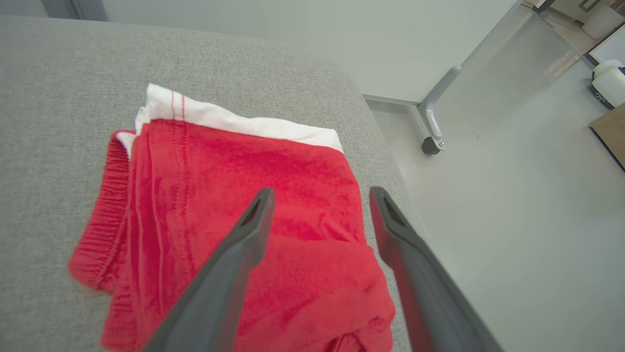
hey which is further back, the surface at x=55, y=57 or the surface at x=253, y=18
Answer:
the surface at x=253, y=18
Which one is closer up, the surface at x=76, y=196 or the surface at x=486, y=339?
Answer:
the surface at x=486, y=339
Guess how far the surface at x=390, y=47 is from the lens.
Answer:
approximately 69.2 cm
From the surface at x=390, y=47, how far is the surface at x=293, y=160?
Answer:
approximately 66.8 cm
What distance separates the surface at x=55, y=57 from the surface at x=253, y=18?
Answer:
approximately 44.4 cm
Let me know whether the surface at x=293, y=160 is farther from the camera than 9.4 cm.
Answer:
yep
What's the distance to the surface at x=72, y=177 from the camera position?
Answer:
approximately 15.9 cm
